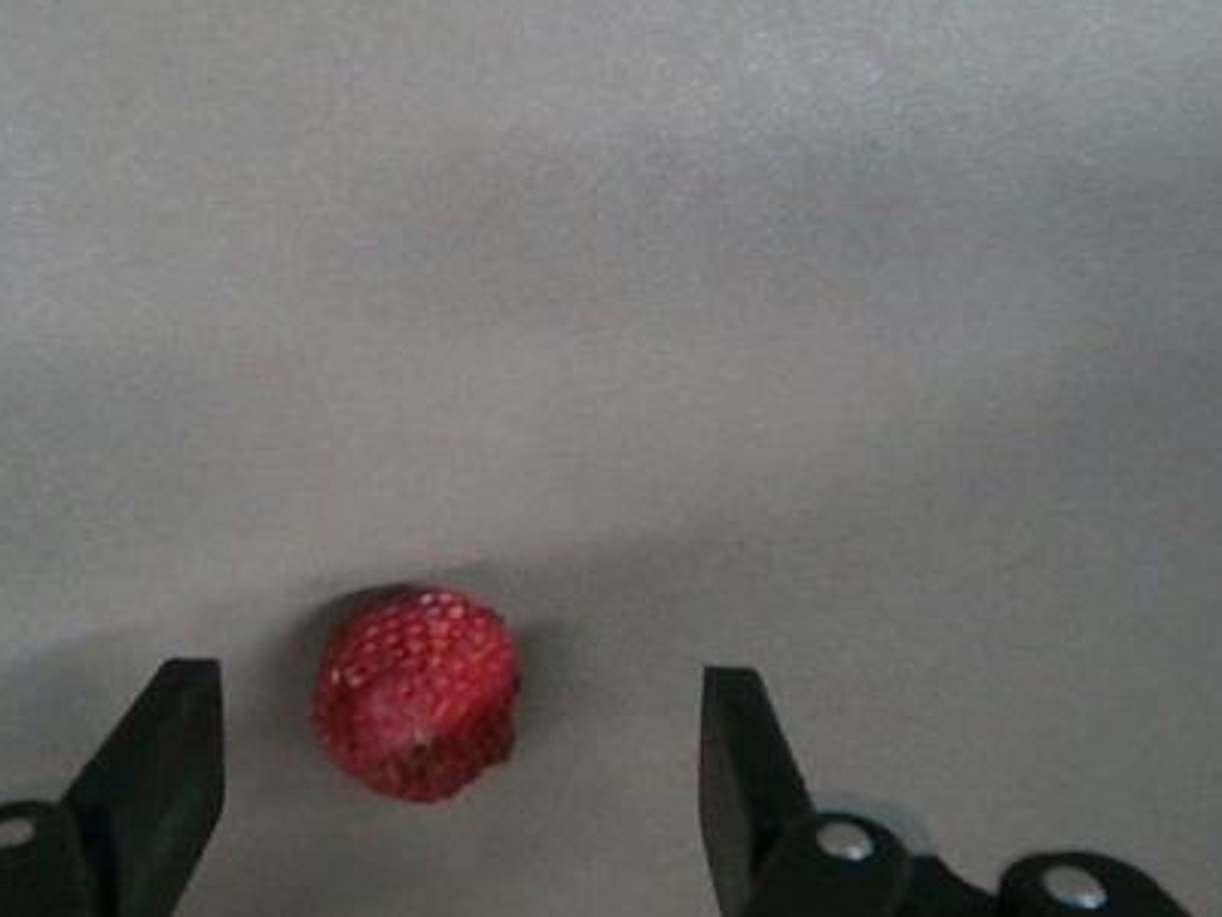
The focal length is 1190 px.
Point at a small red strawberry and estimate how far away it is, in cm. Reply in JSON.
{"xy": [419, 668], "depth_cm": 16.5}
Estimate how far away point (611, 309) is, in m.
0.19
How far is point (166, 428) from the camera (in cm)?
18.0
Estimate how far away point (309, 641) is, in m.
0.18
